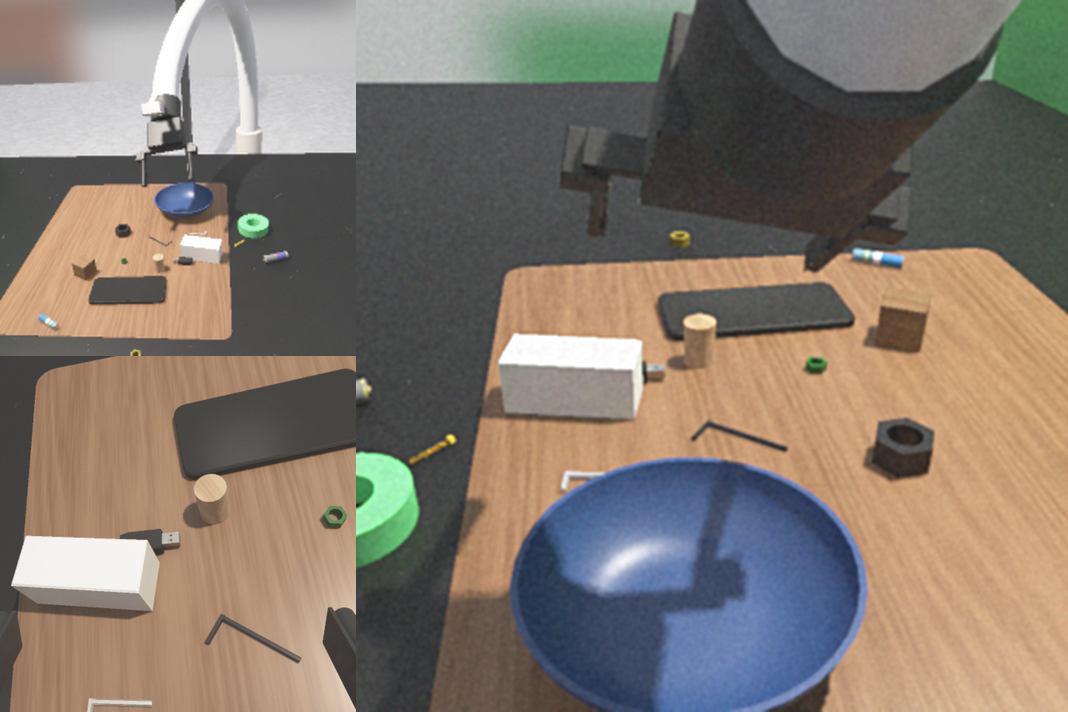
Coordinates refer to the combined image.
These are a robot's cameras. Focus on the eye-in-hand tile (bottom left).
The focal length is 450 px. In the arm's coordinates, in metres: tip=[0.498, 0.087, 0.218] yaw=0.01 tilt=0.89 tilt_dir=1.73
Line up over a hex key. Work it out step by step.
Hex key: pixel (251, 634)
Spot straight below the gripper: (216, 686)
Error right in the image ≈ 0.023 m
Error up in the image ≈ 0.029 m
Image right, in the arm's axes = (cos(yaw), sin(yaw)) = (cos(0.01), sin(0.01)) = (1.000, 0.010)
Image up, in the arm's axes = (-sin(yaw), cos(yaw)) = (-0.010, 1.000)
Move = error right * image right + error up * image up = 0.023 * (1.000, 0.010) + 0.029 * (-0.010, 1.000) = (0.023, 0.029) m
Target = tip + move = (0.498, 0.087) + (0.023, 0.029) = (0.521, 0.116) m
Length of the move = sqrt(0.023^2 + 0.029^2) = 0.037 m
Lined up already (within 0.02 m)? 0.037 >= 0.02, so no
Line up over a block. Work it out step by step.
Block: pixel (87, 572)
Spot straight below the gripper: (216, 686)
Error right in the image ≈ -0.070 m
Error up in the image ≈ 0.063 m
Image right, in the arm's axes = (cos(yaw), sin(yaw)) = (cos(0.01), sin(0.01)) = (1.000, 0.010)
Image up, in the arm's axes = (-sin(yaw), cos(yaw)) = (-0.010, 1.000)
Move = error right * image right + error up * image up = -0.070 * (1.000, 0.010) + 0.063 * (-0.010, 1.000) = (-0.071, 0.062) m
Target = tip + move = (0.498, 0.087) + (-0.071, 0.062) = (0.427, 0.149) m
Length of the move = sqrt((-0.071)^2 + 0.062^2) = 0.094 m
Lined up already (within 0.02 m)? 0.094 >= 0.02, so no
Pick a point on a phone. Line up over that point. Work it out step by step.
Phone: pixel (275, 423)
Spot straight below the gripper: (216, 686)
Error right in the image ≈ 0.053 m
Error up in the image ≈ 0.181 m
Image right, in the arm's axes = (cos(yaw), sin(yaw)) = (cos(0.01), sin(0.01)) = (1.000, 0.010)
Image up, in the arm's axes = (-sin(yaw), cos(yaw)) = (-0.010, 1.000)
Move = error right * image right + error up * image up = 0.053 * (1.000, 0.010) + 0.181 * (-0.010, 1.000) = (0.051, 0.182) m
Target = tip + move = (0.498, 0.087) + (0.051, 0.182) = (0.549, 0.269) m
Length of the move = sqrt(0.051^2 + 0.182^2) = 0.189 m
Lined up already (within 0.02 m)? 0.189 >= 0.02, so no
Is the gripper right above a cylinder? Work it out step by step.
Cylinder: pixel (212, 498)
Spot straight below the gripper: (216, 686)
Error right in the image ≈ 0.006 m
Error up in the image ≈ 0.109 m
Image right, in the arm's axes = (cos(yaw), sin(yaw)) = (cos(0.01), sin(0.01)) = (1.000, 0.010)
Image up, in the arm's axes = (-sin(yaw), cos(yaw)) = (-0.010, 1.000)
Move = error right * image right + error up * image up = 0.006 * (1.000, 0.010) + 0.109 * (-0.010, 1.000) = (0.005, 0.109) m
Target = tip + move = (0.498, 0.087) + (0.005, 0.109) = (0.503, 0.196) m
Length of the move = sqrt(0.005^2 + 0.109^2) = 0.109 m
Lined up (within 0.02 m)? 0.109 >= 0.02, so no
